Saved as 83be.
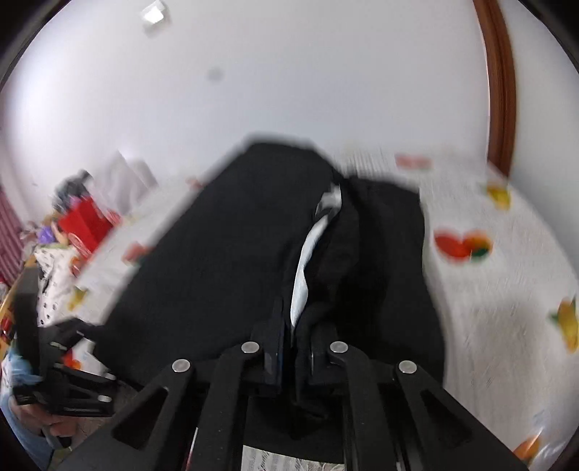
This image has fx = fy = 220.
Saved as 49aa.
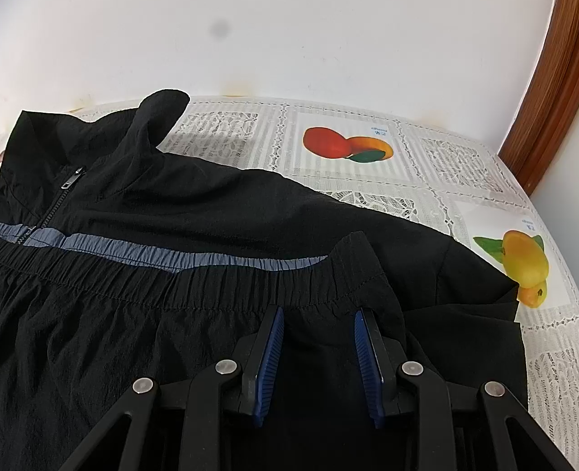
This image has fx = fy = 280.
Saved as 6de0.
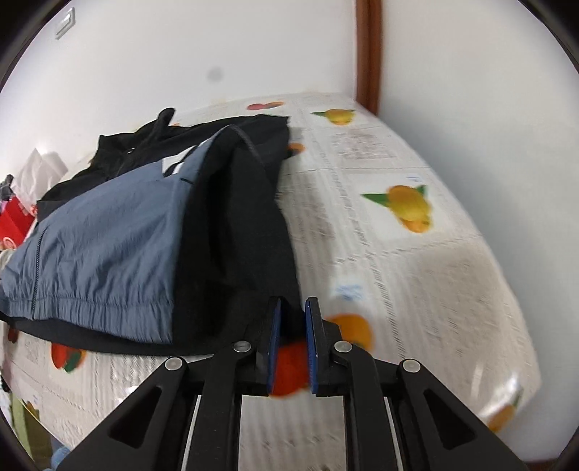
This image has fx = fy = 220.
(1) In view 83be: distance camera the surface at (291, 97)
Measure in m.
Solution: Approximately 0.434 metres.
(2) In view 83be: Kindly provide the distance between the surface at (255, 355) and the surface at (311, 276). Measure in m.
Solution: approx 0.057 metres
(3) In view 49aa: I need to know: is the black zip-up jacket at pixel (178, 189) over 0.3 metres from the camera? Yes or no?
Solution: No
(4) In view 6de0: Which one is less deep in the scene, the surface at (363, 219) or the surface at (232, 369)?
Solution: The surface at (232, 369) is the nearer one.
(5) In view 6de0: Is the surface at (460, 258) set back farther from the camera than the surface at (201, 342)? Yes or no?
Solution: Yes
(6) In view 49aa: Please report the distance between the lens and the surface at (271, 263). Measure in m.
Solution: Approximately 0.136 metres.
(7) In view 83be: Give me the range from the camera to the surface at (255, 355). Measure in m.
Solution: It's 0.073 metres away.
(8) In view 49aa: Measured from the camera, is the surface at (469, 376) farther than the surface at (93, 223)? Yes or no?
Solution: No
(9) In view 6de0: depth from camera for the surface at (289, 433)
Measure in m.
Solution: I'd estimate 0.102 metres.
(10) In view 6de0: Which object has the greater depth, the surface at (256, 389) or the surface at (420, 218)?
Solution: The surface at (420, 218).
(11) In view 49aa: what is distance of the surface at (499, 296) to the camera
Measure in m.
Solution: I'd estimate 0.113 metres.
